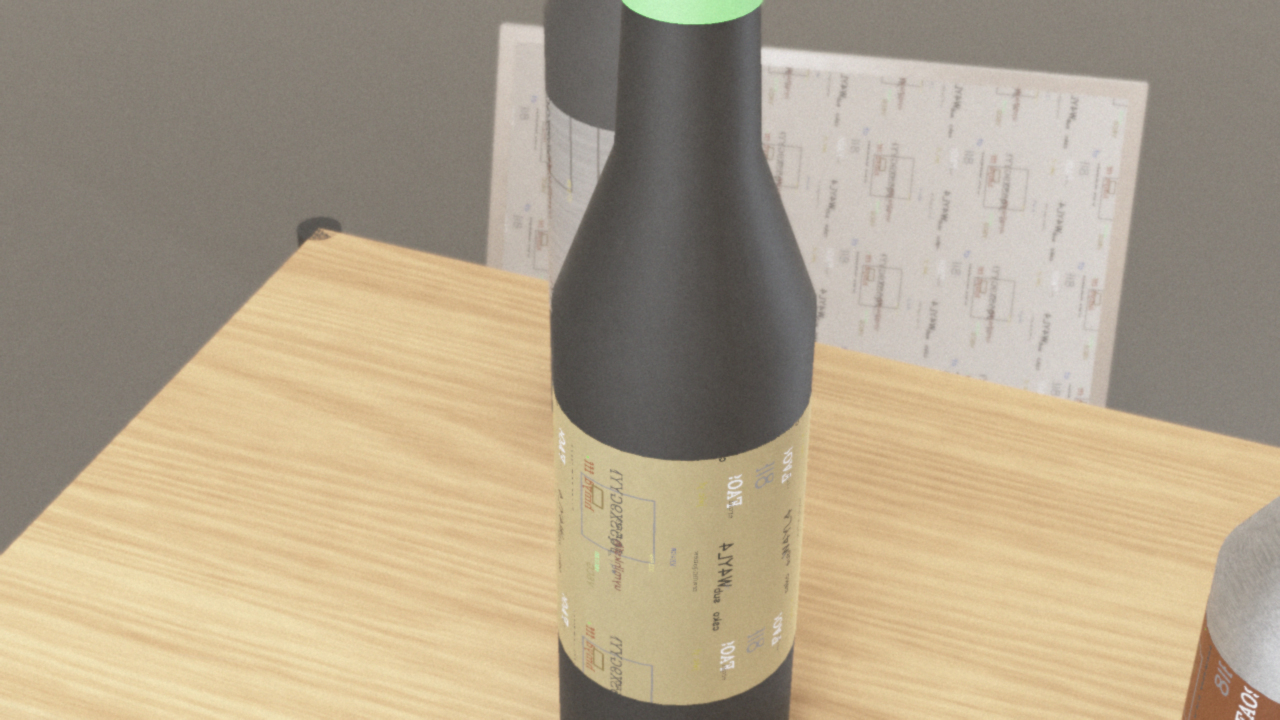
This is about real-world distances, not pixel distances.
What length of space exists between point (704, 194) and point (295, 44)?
3.845ft

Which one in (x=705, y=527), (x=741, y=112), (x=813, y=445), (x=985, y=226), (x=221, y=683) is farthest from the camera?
(x=985, y=226)

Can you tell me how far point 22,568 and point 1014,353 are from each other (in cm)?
65.4

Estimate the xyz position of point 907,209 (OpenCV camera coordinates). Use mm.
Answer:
(142, -80, 1132)

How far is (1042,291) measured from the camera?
1130 mm

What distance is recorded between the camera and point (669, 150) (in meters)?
0.440

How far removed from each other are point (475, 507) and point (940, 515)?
5.45 inches

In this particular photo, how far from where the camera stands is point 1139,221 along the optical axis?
137.8 centimetres

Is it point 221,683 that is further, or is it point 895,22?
point 895,22

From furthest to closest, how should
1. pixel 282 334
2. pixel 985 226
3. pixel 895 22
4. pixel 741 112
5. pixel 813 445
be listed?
1. pixel 895 22
2. pixel 985 226
3. pixel 282 334
4. pixel 813 445
5. pixel 741 112

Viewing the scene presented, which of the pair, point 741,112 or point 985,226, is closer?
point 741,112

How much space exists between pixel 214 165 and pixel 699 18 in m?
1.049

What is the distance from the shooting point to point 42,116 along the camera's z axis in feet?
4.849

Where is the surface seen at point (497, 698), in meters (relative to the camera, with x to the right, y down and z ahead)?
(-0.038, 0.091, 0.570)

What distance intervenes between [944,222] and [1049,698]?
585 millimetres

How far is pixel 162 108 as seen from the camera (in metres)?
1.489

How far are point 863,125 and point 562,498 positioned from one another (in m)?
0.660

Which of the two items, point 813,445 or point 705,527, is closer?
point 705,527

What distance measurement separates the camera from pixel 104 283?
131.0 cm

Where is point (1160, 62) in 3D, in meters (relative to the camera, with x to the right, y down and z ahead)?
(0.381, -0.218, 1.556)

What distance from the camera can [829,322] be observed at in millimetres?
1153

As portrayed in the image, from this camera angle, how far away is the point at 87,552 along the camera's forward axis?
616mm

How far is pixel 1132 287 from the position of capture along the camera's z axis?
51.79 inches
